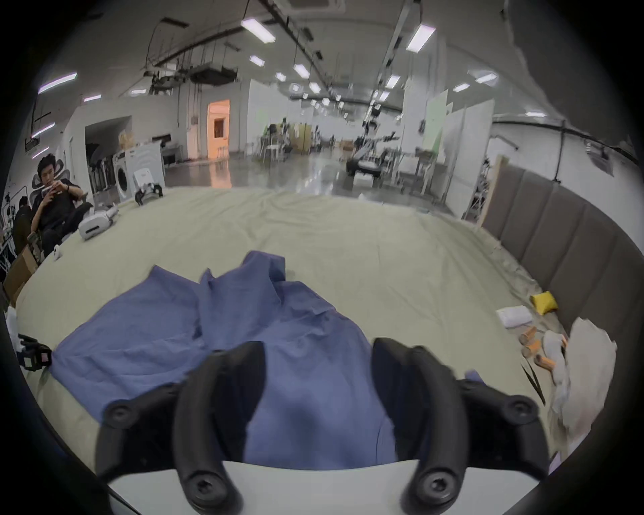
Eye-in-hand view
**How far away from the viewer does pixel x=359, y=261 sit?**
Pixel x=359, y=261 sits about 381 mm away.

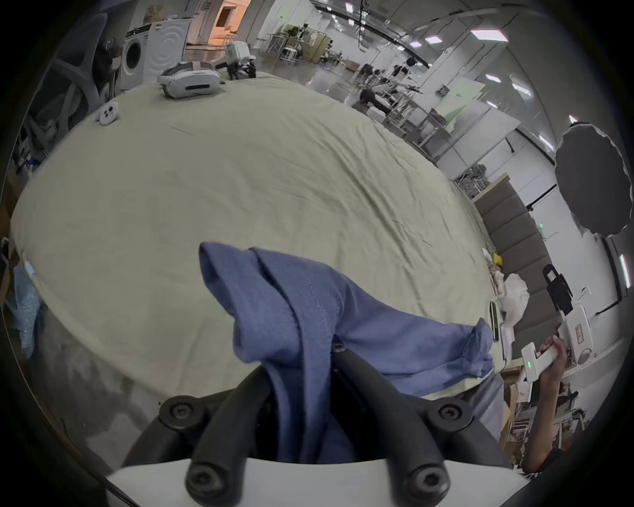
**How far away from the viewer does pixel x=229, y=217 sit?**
Pixel x=229, y=217 sits about 230 mm away.

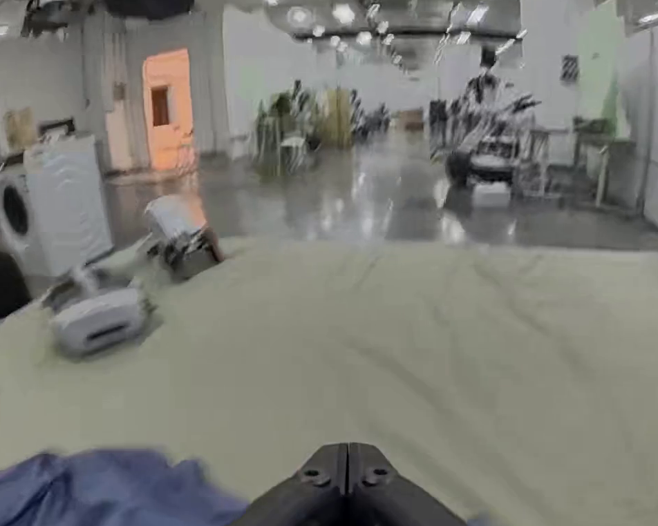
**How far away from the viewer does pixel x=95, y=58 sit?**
Pixel x=95, y=58 sits about 5874 mm away.

